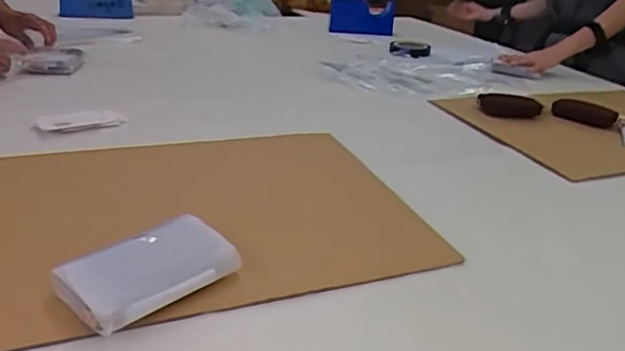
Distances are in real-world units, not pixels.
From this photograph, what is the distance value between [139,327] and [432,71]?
94.0 centimetres

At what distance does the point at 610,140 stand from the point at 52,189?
866 millimetres

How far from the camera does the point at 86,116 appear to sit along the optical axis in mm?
836

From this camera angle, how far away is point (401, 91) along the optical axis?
109.0 centimetres

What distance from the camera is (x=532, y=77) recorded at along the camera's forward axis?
1275 millimetres

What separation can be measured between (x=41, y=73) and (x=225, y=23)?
64.0cm

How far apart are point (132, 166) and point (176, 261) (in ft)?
1.033

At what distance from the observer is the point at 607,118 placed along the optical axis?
3.238ft

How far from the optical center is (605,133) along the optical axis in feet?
3.068

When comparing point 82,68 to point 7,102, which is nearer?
point 7,102

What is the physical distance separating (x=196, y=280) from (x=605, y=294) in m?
0.410

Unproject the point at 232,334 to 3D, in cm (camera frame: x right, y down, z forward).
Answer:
(-6.9, 13.7, 47.3)

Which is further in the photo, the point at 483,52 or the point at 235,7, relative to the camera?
the point at 235,7

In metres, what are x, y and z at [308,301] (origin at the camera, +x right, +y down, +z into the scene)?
(-0.003, 0.117, 0.509)

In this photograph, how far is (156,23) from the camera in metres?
1.657

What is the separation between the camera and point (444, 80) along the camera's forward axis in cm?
120.5

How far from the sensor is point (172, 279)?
476 millimetres

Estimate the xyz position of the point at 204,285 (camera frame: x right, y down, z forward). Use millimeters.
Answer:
(-98, 100, 501)

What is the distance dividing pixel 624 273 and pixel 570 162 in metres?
0.288

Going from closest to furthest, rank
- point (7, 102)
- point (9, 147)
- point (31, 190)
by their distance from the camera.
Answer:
1. point (31, 190)
2. point (9, 147)
3. point (7, 102)

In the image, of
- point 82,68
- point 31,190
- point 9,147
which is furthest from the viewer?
point 82,68

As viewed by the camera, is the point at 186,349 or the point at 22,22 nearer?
the point at 186,349

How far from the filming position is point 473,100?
102.3cm
